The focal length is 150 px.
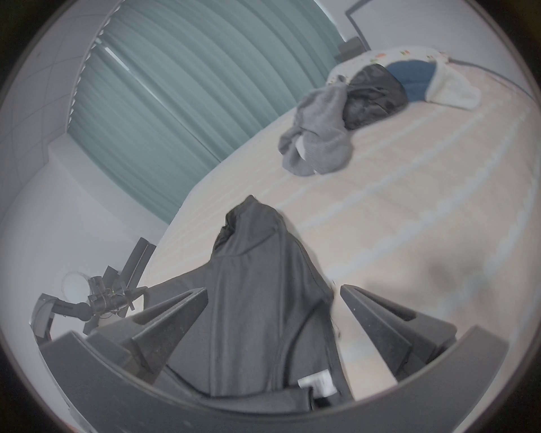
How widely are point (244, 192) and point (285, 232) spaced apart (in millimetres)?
254

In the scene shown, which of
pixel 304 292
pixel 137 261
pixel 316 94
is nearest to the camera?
pixel 304 292

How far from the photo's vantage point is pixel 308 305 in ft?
0.42

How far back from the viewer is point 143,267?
1.60m

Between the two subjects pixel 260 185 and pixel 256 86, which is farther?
pixel 256 86

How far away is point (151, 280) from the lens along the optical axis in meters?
0.53

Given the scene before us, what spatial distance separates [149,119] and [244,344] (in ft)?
6.35

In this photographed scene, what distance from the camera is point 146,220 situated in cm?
195.1

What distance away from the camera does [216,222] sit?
16.31 inches

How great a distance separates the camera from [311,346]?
0.344 ft

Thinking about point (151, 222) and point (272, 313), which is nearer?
point (272, 313)

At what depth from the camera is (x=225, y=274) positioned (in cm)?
24.1

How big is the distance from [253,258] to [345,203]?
15.9 cm

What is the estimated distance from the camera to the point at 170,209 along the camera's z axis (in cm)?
204.7

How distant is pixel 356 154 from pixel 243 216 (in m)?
0.26

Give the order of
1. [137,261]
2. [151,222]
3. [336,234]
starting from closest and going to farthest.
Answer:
[336,234], [137,261], [151,222]

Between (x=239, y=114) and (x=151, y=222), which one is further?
(x=151, y=222)

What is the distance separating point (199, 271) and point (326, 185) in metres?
0.32

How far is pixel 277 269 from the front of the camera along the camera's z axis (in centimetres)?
18.5

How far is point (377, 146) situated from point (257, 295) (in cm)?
30.6

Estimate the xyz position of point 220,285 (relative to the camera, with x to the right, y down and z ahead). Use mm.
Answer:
(-85, 119, 231)

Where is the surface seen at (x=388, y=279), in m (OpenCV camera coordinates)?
(0.108, 0.058, 0.104)

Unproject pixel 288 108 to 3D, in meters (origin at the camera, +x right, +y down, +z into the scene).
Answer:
(0.164, -0.966, 1.125)
